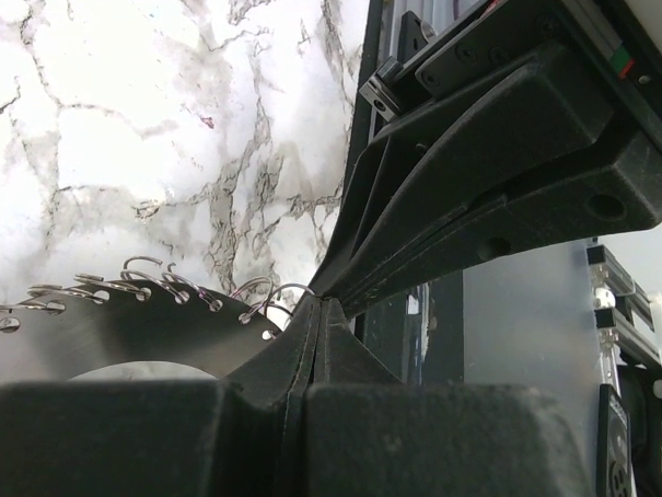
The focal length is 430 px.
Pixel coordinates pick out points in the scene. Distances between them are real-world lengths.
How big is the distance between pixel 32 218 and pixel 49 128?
0.04 metres

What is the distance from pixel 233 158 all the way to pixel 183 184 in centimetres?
3.9

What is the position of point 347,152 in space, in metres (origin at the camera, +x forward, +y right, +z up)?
(0.332, 0.013, 0.074)

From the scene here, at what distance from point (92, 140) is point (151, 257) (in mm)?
61

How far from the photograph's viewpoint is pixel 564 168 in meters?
0.10

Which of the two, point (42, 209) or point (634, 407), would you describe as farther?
point (634, 407)

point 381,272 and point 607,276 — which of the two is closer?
point 381,272

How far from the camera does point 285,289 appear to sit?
25.8 centimetres

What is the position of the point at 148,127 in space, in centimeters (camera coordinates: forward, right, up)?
(22.3, -9.4, 6.2)

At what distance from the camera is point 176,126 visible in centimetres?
23.5

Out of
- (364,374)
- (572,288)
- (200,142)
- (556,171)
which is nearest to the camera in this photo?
(364,374)

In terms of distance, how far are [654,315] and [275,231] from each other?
894 mm

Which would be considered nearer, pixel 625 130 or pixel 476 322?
pixel 625 130

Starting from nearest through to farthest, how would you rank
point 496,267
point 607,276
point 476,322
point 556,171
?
point 556,171 < point 476,322 < point 496,267 < point 607,276

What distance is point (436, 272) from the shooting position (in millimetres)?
137

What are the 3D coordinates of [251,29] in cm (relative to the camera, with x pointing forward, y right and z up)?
(29.2, -5.4, 14.9)

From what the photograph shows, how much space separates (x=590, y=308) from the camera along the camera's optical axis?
65.6cm

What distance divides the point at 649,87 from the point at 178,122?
213 mm

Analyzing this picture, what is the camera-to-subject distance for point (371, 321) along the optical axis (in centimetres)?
30.6

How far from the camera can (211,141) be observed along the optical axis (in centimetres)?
24.8

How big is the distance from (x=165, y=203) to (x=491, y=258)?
163 mm

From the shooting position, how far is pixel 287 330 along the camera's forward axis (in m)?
0.11

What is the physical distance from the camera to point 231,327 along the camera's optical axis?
14.8 cm
